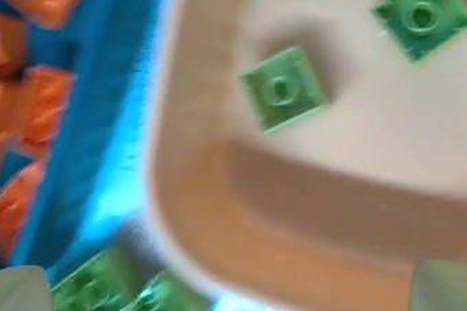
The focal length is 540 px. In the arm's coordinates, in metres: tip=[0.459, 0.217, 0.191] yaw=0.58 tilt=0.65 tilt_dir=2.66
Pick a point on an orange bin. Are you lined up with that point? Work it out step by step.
Orange bin: at (372, 249)
Spot straight below the gripper: (355, 194)
Error right in the image ≈ 0.006 m
Error up in the image ≈ -0.025 m
Image right, in the arm's axes = (cos(yaw), sin(yaw)) = (cos(0.58), sin(0.58)) = (0.836, 0.548)
Image up, in the arm's axes = (-sin(yaw), cos(yaw)) = (-0.548, 0.836)
Move = error right × image right + error up × image up = 0.006 × (0.836, 0.548) + (-0.025) × (-0.548, 0.836) = (0.019, -0.018) m
Target = tip + move = (0.459, 0.217) + (0.019, -0.018) = (0.478, 0.199) m
Distance to move = √(0.019² + (-0.018)²) = 0.026 m
Lined up (within 0.02 m)? 0.026 ≥ 0.02, so no
